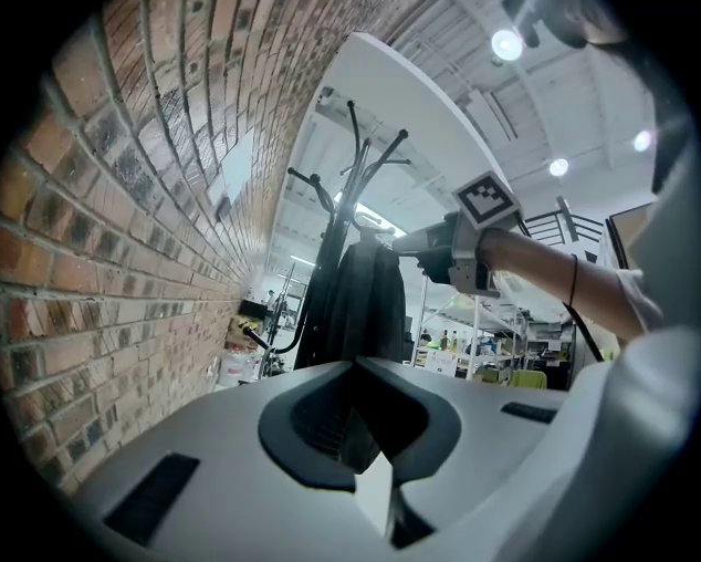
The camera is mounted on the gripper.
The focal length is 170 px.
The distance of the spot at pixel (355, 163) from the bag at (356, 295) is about 42 centimeters.
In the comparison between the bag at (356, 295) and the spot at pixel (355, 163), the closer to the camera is the bag at (356, 295).
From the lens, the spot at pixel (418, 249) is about 24 centimeters away.
